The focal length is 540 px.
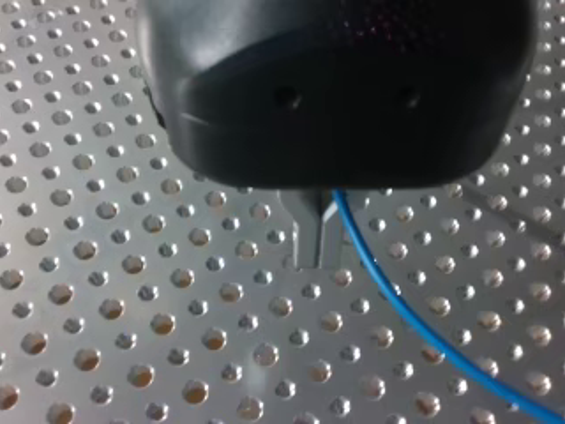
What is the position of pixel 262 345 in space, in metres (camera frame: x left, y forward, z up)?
(0.008, 0.198, -0.050)

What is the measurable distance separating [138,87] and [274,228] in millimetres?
101

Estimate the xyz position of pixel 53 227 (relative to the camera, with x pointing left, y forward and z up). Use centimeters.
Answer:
(9.2, 21.6, -0.6)

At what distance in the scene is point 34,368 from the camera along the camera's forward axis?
185 millimetres

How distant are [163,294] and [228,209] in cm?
4.7

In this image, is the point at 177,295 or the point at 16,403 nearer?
the point at 16,403

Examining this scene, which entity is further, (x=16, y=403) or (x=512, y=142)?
(x=512, y=142)

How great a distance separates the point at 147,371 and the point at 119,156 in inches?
3.93

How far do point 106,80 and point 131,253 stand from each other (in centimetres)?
9.9

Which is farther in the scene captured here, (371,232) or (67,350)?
(371,232)

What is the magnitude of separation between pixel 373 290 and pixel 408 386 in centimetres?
3.9

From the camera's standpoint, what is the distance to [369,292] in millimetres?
214

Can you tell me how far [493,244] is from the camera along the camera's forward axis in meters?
0.23

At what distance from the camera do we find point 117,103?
10.15 inches

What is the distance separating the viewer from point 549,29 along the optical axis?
12.51 inches

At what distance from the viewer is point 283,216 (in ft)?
0.76

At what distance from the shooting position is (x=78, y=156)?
237 mm

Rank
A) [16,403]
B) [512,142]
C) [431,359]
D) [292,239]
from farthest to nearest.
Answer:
1. [512,142]
2. [292,239]
3. [431,359]
4. [16,403]

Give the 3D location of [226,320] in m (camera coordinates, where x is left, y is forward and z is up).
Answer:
(0.021, 0.202, -0.041)

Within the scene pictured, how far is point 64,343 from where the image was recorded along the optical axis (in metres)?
0.19

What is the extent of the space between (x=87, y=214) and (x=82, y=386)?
0.07 metres

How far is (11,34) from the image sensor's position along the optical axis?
273 millimetres

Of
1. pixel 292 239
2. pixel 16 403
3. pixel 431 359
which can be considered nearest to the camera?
pixel 16 403
